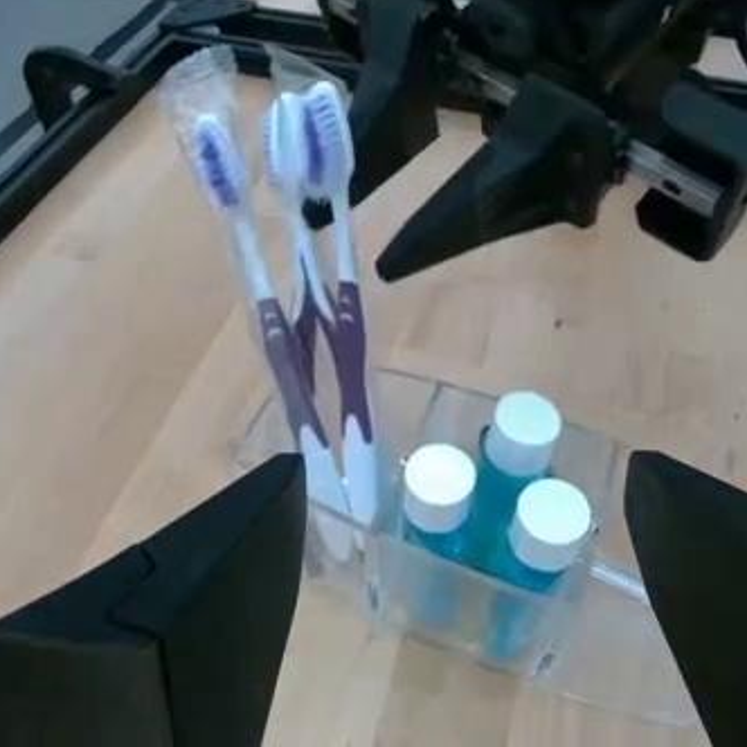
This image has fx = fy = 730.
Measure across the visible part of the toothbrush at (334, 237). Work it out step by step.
Physical size ≈ 15.6 cm
Endpoints: (322, 81), (356, 519)
Size in pixels = √((356 - 322)² + (519 - 81)²) = 439 px
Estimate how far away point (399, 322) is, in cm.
39.5
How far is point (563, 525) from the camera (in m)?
0.22
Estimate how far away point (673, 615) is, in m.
0.09
